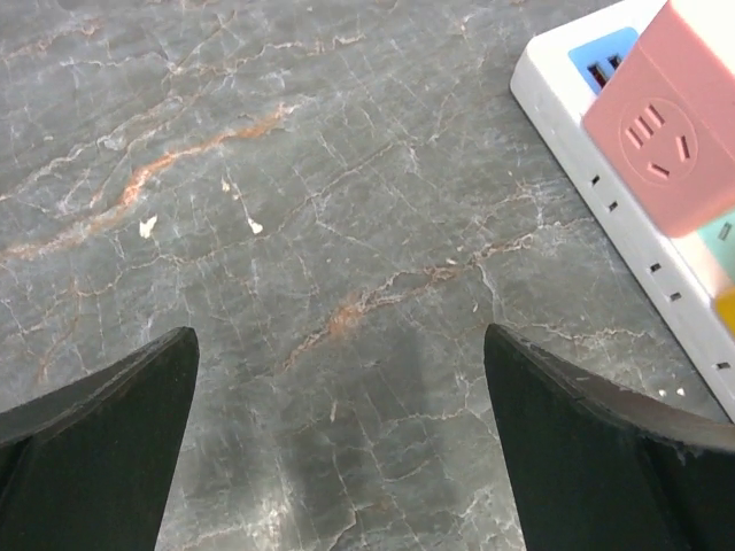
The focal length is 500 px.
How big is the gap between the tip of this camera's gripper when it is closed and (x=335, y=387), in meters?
0.052

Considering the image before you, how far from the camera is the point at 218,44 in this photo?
0.801 feet

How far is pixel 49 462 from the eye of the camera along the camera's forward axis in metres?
0.072

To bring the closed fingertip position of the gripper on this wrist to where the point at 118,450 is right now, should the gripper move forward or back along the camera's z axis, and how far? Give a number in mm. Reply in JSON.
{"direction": "back", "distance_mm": 54}

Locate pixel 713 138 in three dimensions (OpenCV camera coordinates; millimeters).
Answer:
(102, -41, 150)

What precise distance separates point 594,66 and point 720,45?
7.4cm

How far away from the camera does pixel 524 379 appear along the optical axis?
0.117 m

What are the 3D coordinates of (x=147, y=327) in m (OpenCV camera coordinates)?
(-0.091, 0.021, 0.200)

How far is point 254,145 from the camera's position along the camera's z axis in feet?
0.745

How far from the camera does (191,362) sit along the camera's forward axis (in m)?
0.140

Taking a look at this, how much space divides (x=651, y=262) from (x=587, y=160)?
0.048 meters

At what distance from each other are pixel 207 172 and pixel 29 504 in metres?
0.175

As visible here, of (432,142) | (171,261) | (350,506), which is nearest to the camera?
(350,506)

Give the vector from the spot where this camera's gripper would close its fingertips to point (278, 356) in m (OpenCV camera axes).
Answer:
(-0.027, 0.013, 0.049)

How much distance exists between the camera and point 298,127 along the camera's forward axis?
0.230 meters

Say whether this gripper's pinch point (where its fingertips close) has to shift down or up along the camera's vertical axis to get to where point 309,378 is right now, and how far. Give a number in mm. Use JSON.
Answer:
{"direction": "down", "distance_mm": 22}

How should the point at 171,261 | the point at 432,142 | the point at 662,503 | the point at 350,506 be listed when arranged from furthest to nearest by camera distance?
the point at 432,142, the point at 171,261, the point at 350,506, the point at 662,503

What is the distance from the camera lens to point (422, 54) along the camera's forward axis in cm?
24.5

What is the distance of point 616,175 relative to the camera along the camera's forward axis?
0.639 feet

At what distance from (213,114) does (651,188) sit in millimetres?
187

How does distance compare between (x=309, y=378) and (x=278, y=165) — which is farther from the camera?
(x=278, y=165)

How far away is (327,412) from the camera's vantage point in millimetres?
192

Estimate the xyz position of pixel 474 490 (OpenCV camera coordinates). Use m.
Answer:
(0.040, 0.080, 0.185)

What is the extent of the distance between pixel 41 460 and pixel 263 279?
139mm

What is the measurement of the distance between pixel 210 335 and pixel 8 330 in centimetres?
8.5

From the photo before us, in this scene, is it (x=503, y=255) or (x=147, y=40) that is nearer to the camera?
(x=503, y=255)

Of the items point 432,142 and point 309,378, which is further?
point 432,142
